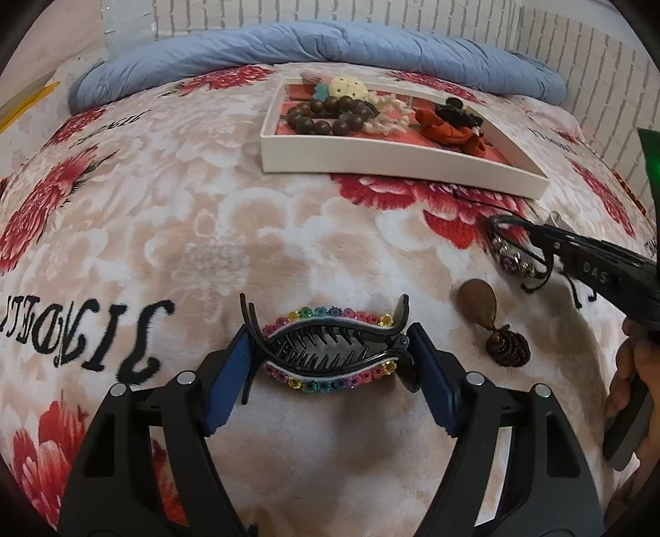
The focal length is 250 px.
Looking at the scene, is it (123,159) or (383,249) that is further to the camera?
(123,159)

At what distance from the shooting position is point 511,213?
0.712ft

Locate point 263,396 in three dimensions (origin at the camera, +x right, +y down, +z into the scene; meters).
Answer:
(-0.032, 0.063, 0.107)

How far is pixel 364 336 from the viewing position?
10.8cm

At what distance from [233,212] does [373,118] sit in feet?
0.70

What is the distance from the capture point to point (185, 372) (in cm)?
7.1

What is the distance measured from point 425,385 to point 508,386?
0.07 metres

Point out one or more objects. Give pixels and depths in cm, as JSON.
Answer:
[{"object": "black hair clip", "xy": [330, 345], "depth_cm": 11.3}, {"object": "brown teardrop pendant", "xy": [481, 304], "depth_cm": 13.3}]

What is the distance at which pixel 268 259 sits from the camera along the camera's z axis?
0.16 metres

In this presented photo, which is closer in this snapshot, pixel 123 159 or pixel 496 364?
pixel 496 364

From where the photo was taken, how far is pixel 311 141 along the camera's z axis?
18.3 cm

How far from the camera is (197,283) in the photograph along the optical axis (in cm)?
14.1

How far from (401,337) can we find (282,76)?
23.37 inches

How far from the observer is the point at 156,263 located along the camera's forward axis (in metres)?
0.14

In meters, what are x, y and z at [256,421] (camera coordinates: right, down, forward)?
(-0.034, 0.073, 0.099)

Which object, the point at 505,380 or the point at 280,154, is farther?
the point at 280,154

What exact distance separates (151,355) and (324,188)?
173 millimetres

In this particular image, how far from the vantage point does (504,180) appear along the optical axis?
0.22 metres
